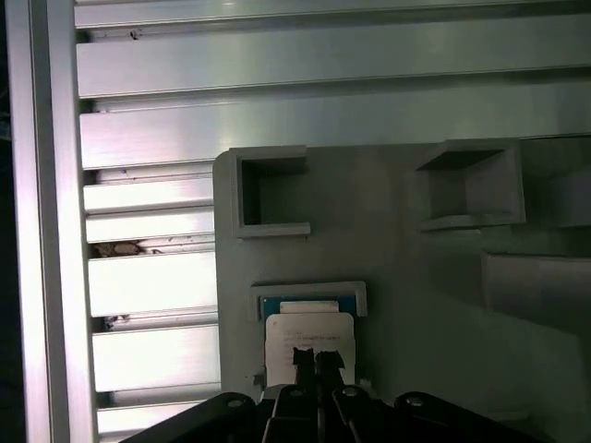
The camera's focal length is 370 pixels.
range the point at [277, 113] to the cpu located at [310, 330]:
11.6cm
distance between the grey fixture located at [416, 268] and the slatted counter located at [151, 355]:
14.9cm
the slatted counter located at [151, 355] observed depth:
19.4cm
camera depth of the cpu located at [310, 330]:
17.6cm
